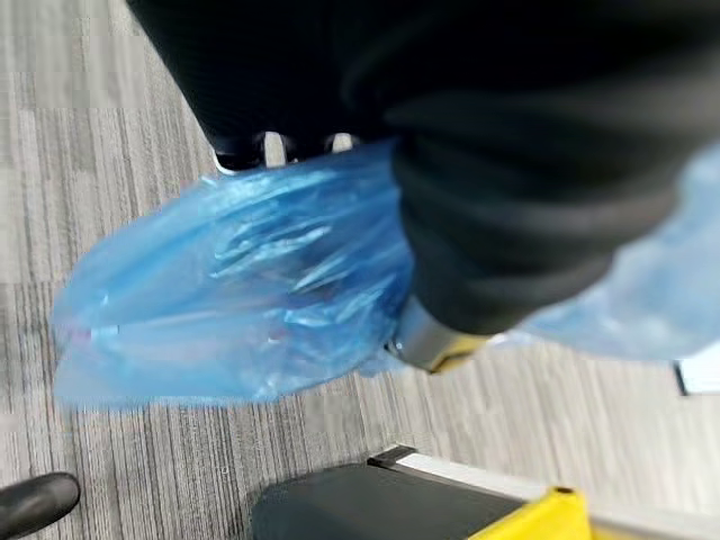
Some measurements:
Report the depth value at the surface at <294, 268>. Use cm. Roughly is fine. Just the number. 11
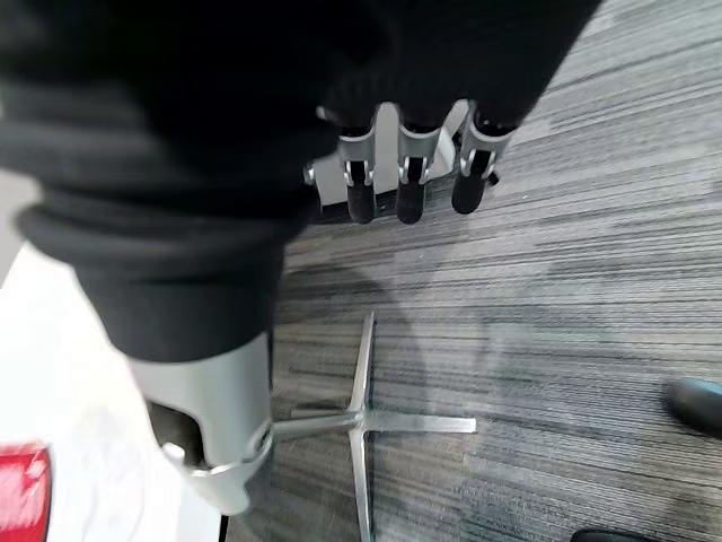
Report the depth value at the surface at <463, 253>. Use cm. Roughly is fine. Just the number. 70
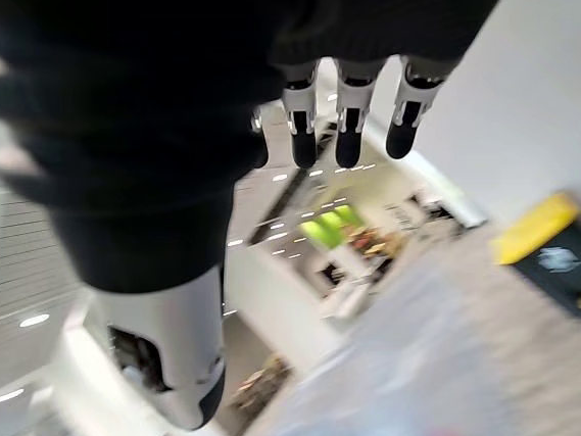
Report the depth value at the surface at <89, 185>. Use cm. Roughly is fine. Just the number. 8
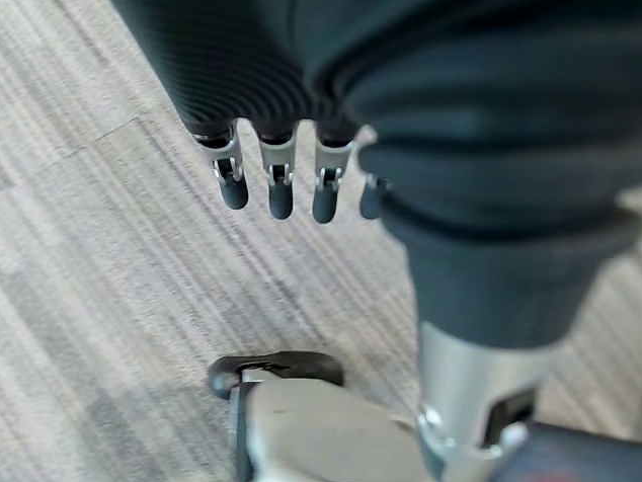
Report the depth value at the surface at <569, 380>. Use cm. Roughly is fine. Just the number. 43
